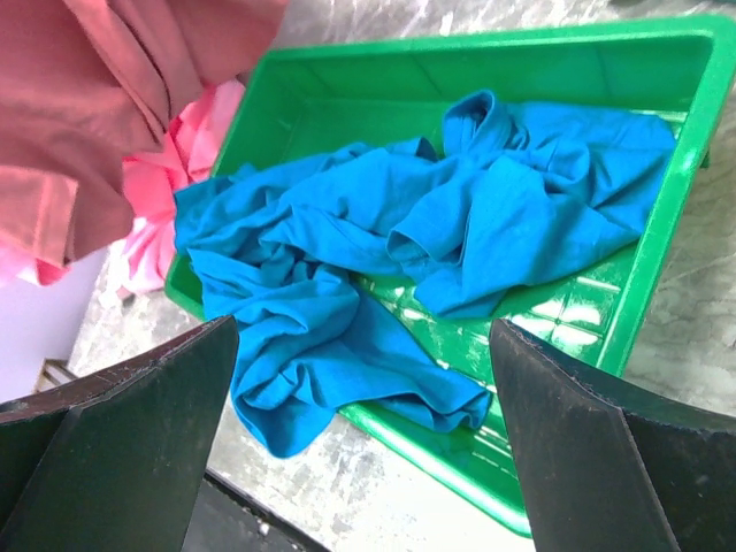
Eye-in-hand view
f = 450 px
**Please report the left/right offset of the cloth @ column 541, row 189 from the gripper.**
right 0.091 m

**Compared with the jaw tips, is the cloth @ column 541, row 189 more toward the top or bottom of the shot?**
top

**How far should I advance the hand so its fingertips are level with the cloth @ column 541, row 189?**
approximately 0.107 m

